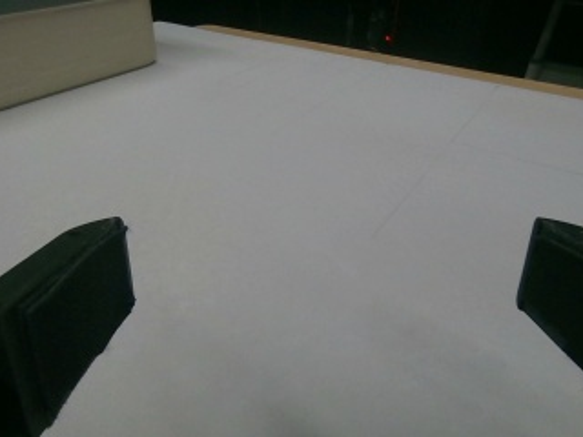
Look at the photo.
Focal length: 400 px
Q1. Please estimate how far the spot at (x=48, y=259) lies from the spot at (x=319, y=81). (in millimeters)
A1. 375

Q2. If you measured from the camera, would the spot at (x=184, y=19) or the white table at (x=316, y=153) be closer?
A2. white table at (x=316, y=153)

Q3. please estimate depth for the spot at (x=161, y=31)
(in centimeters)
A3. 56.8

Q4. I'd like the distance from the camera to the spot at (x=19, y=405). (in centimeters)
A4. 5.7

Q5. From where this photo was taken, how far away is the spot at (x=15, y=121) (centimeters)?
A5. 32.9

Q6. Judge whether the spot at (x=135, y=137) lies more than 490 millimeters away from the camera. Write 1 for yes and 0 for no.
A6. 0

